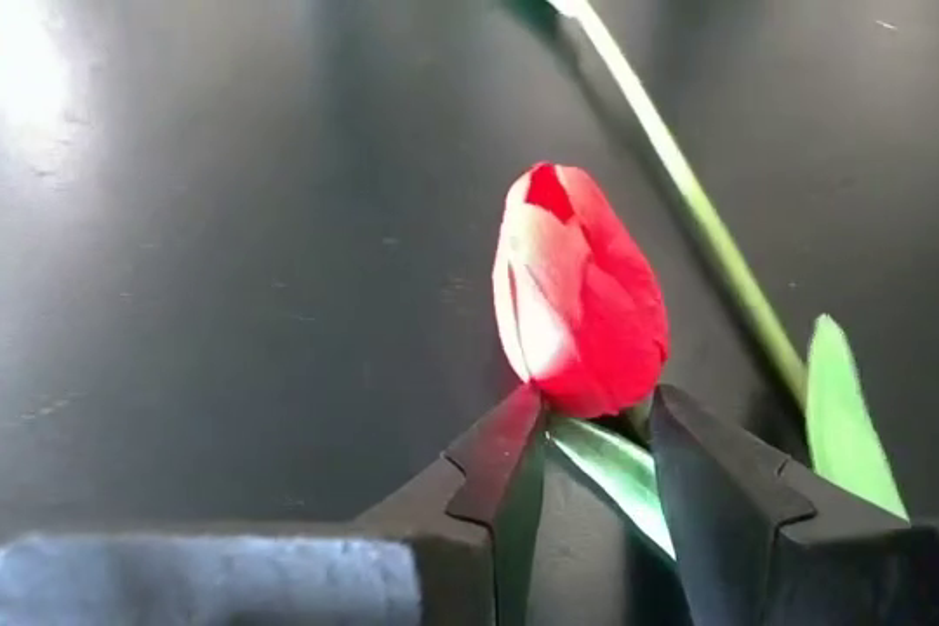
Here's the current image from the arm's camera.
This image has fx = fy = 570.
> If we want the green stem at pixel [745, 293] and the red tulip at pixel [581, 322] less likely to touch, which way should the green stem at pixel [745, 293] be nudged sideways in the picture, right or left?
right
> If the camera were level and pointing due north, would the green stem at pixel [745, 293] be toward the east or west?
east
